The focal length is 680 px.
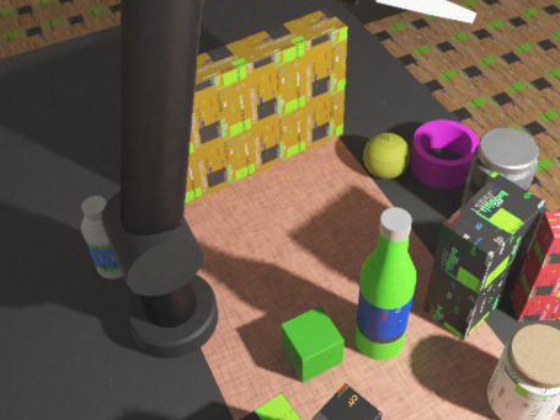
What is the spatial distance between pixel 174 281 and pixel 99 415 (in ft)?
0.636

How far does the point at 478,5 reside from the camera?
2.469m

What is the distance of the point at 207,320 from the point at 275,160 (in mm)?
306

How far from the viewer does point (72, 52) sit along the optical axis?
1253mm

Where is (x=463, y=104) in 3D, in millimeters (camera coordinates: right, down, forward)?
(574, -331, 2121)

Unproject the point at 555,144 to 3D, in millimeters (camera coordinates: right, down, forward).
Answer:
(811, -192, 1991)

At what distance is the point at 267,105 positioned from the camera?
95.2cm

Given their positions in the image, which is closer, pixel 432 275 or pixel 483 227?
pixel 483 227

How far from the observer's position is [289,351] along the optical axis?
0.810 meters

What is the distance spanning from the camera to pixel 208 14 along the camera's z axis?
1.319 metres

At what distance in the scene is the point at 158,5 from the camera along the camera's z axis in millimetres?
522

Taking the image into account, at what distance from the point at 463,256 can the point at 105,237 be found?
434mm

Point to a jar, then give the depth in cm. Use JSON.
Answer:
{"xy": [532, 376], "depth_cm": 68.4}

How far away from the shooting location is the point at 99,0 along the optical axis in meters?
2.574

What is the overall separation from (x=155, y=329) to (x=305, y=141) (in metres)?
0.383

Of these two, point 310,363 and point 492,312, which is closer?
point 310,363

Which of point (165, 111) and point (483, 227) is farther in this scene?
point (483, 227)

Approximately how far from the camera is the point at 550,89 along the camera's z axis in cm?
215.3
